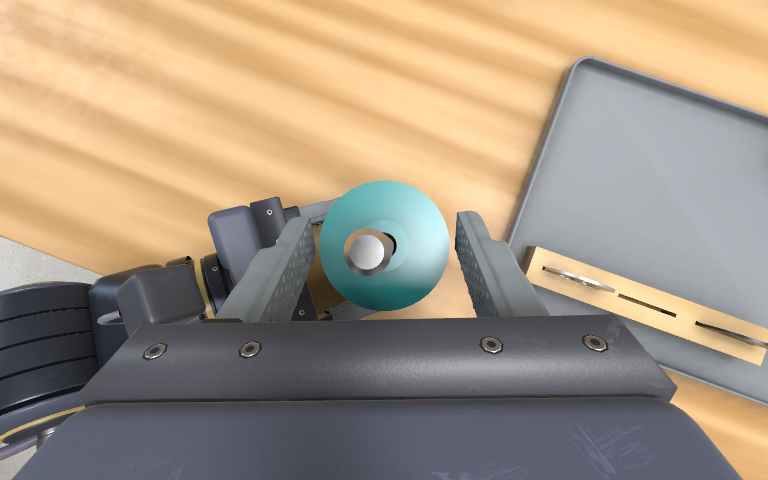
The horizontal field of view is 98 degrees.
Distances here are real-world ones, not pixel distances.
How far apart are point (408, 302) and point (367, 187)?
5.6cm

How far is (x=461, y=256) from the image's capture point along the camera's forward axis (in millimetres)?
148

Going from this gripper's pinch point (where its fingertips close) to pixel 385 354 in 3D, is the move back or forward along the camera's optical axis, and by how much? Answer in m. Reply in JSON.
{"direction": "back", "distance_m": 0.095}

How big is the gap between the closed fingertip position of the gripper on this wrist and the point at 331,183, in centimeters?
16.1

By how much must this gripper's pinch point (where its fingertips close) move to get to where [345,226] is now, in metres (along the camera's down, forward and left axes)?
(-0.002, -0.009, 0.018)

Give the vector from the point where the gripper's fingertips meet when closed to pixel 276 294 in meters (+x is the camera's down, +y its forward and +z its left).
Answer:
(0.022, -0.052, 0.036)

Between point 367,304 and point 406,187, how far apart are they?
0.057 metres

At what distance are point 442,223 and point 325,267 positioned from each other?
0.057 m

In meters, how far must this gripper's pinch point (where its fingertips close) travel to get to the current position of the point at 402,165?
0.158

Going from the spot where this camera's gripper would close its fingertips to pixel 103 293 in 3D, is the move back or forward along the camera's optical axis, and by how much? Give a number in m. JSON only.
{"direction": "forward", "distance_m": 0.032}

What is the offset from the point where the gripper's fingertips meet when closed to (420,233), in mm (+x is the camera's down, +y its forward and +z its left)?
(1, -10, -17)

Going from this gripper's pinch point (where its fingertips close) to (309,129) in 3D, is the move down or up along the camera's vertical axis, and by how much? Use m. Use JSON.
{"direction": "up", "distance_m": 0.098}

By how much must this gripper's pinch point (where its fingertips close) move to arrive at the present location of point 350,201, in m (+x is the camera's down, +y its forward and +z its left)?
(-0.014, -0.009, 0.015)

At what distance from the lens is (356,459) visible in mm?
50

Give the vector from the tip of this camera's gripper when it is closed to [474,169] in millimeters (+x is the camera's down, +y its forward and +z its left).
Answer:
(-60, 141, -82)

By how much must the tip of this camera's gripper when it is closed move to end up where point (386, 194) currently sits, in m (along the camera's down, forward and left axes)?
(-0.017, -0.009, -0.001)

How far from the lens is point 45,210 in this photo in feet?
1.044

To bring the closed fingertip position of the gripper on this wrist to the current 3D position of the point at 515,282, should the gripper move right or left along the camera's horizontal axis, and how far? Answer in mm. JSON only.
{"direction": "right", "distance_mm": 42}

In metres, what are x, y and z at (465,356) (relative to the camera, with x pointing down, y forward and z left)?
(0.023, 0.067, -0.016)

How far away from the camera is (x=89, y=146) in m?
0.317
